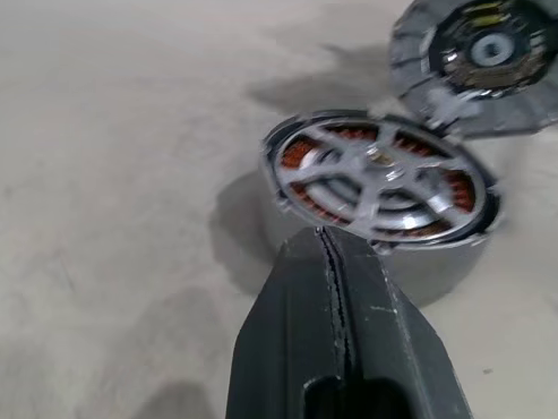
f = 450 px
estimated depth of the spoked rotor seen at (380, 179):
6.5 in.
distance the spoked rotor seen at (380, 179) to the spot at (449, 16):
3.4 in.
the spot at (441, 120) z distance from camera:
7.6 in.
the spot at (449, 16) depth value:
7.6 in.
